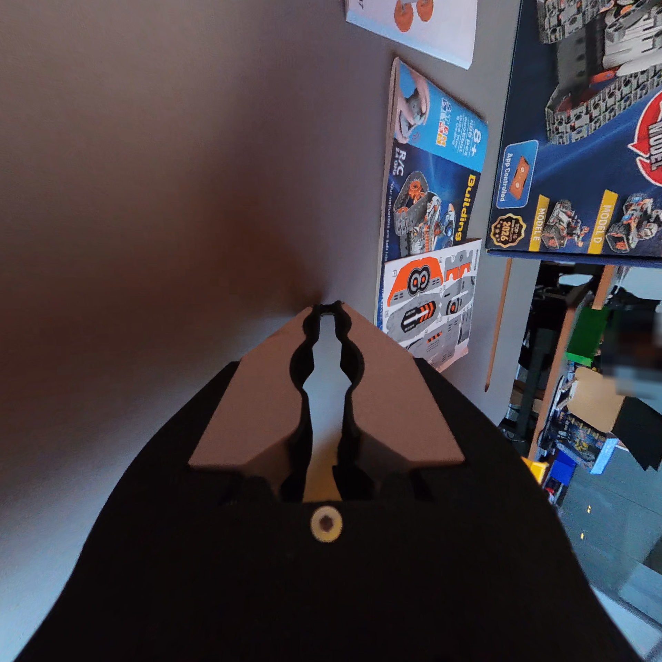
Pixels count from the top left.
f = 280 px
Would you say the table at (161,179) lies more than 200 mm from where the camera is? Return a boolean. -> False
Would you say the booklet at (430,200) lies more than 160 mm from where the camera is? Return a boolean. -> True
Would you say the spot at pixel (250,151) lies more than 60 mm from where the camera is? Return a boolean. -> True
